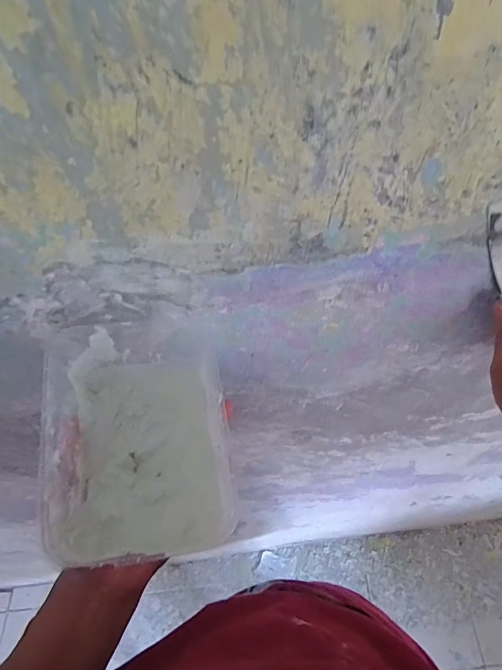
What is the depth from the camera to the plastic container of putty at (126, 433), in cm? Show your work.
Opposite edges: (101, 327), (101, 566)
Actual size across the line of sight ≈ 18.0 cm
Apparent size = 566 - 327 = 239 px
Focal length ≈ 400 px
Distance from the camera = focal length × actual size / apparent size = 400 × 18.0 / 239 = 30.1 cm
